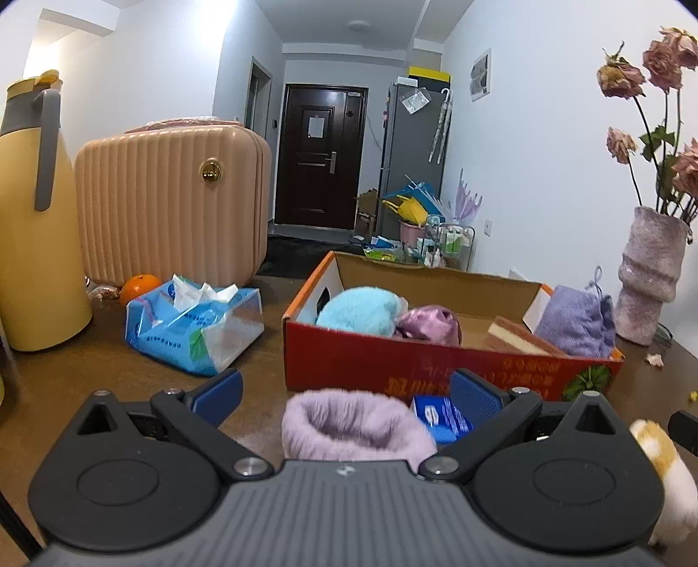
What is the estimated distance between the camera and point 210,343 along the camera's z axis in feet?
0.901

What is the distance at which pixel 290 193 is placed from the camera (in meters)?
4.553

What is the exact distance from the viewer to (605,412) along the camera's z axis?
2.83 inches

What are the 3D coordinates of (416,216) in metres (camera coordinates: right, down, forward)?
(0.540, -0.584, 2.470)

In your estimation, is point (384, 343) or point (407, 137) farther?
point (407, 137)

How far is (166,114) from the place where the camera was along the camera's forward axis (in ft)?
7.053

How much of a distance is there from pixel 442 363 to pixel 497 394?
0.152 metres

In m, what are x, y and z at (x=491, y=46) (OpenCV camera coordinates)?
(0.940, -1.593, 1.525)

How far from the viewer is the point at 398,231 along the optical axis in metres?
2.928

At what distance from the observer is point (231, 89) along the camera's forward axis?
7.919 feet

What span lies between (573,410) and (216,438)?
100 mm

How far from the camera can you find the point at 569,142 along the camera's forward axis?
3.020ft

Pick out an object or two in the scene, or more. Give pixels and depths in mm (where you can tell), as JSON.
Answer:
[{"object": "sponge", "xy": [518, 338], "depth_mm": 295}, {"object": "yellow flask", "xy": [39, 217]}, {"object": "lavender pouch", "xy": [575, 320], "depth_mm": 290}, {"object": "red-and-orange cardboard box", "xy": [436, 366], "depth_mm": 249}, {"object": "tissue pack", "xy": [196, 327], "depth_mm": 281}, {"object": "pink suitcase", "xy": [170, 204], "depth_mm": 365}]

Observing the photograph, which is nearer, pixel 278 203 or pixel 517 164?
pixel 517 164

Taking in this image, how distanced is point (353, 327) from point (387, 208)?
106.98 inches

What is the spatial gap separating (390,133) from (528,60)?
5.384 ft

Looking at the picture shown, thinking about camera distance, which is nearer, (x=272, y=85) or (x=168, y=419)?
(x=168, y=419)

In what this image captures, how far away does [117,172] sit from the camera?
342mm
